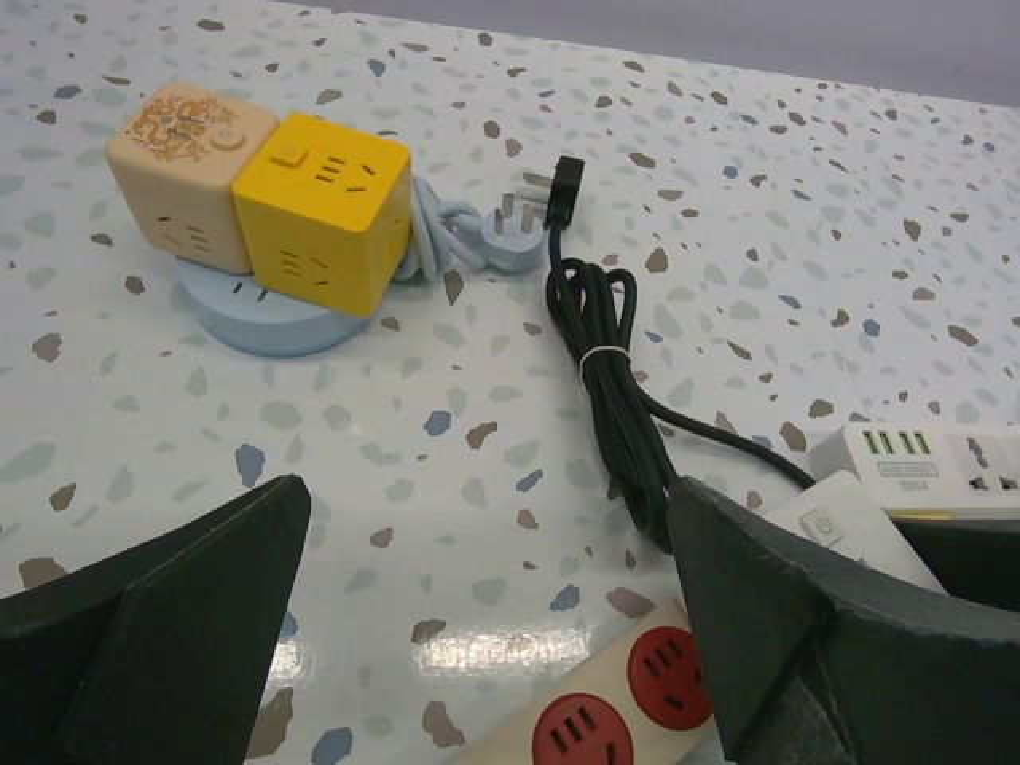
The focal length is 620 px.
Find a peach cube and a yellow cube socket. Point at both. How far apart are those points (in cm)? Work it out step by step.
Peach cube: at (179, 156), depth ~ 25.5 cm
Yellow cube socket: at (316, 204), depth ~ 25.3 cm
Offset in the image plane ~ 6.1 cm
Depth offset = 25.5 - 25.3 = 0.2 cm
Distance = sqrt(offset in the image plane**2 + depth offset**2) = sqrt(6.1**2 + 0.2**2) = 6.1 cm
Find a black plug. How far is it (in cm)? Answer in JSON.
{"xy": [561, 179], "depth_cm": 37.5}
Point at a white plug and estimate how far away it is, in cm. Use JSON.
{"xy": [507, 243], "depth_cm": 35.2}
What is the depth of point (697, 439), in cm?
33.3
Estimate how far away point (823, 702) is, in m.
0.07
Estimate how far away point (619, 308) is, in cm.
37.2
